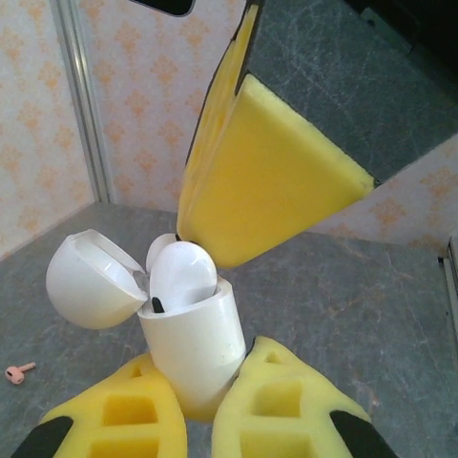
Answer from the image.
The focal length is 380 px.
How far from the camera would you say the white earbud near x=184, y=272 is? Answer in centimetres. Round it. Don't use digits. Eight centimetres
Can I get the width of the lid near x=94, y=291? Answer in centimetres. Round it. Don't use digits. Two centimetres
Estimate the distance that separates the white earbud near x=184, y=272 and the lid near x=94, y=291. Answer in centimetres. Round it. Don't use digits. Two centimetres
